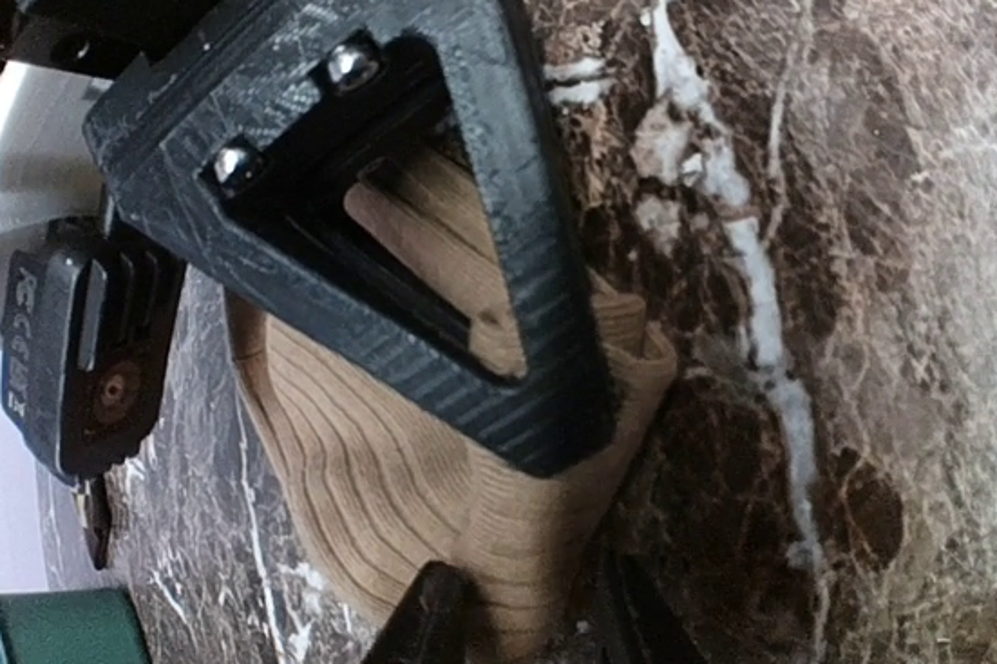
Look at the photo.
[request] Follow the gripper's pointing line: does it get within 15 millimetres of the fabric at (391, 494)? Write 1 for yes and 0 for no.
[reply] 0
